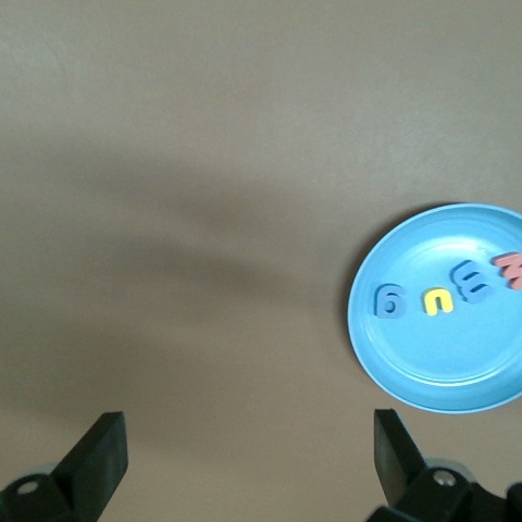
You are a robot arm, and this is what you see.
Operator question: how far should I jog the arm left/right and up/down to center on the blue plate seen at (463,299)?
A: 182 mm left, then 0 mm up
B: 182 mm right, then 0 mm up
B

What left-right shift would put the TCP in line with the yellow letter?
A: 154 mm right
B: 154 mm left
A

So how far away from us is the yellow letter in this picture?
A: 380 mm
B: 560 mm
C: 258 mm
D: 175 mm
A

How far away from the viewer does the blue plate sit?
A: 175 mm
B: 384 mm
B

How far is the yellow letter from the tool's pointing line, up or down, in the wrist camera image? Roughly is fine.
4 mm up.

